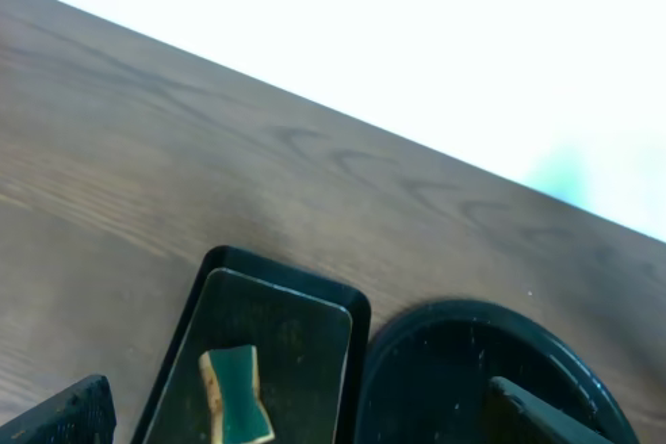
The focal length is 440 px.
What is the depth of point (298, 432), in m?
0.429
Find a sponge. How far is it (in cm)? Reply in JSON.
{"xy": [242, 431], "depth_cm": 39.0}
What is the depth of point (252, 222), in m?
0.545
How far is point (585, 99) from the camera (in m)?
0.584
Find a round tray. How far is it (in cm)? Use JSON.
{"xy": [452, 344], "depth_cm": 52.2}
